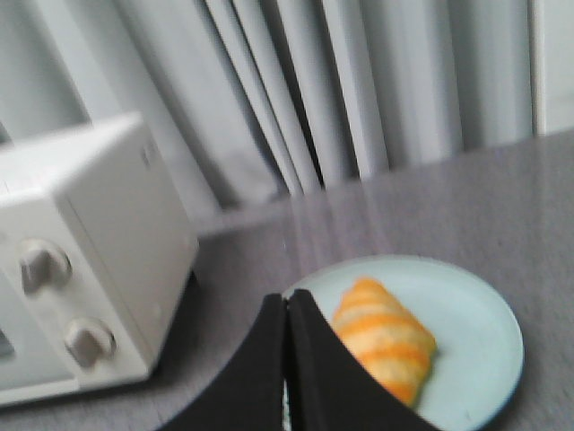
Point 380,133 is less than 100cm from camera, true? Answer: Yep
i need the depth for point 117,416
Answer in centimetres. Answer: 36.6cm
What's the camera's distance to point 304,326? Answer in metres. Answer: 0.092m
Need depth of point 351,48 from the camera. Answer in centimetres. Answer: 60.1cm
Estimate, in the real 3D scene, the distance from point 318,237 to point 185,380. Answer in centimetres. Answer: 23.6cm
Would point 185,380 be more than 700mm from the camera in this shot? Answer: Nope
